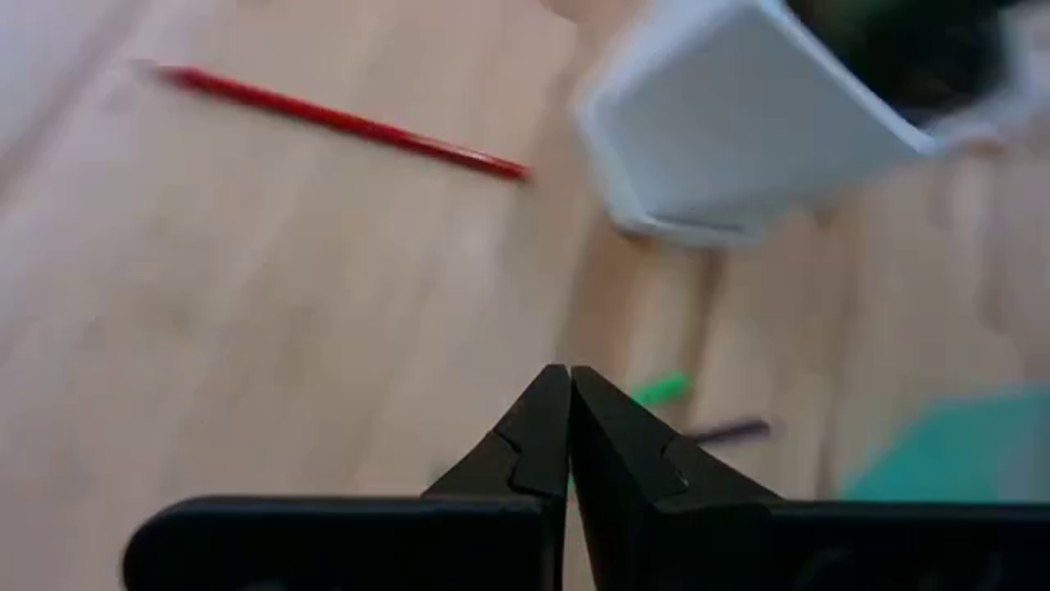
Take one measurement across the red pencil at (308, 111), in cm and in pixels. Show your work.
True size ≈ 16.9 cm
Opposite edges: (154, 66), (527, 176)
Size in pixels = √((527 − 154)² + (176 − 66)²) = 389 px
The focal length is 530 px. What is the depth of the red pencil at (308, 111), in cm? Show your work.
Distance = focal length × true size / size in pixels = 530 × 16.9 / 389 = 23.0 cm
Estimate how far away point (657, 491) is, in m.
0.061
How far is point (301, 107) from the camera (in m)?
0.237
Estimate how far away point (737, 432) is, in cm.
28.7
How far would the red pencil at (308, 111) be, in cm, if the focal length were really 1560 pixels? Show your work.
Distance = focal length × true size / size in pixels = 1560 × 16.9 / 389 = 67.8 cm
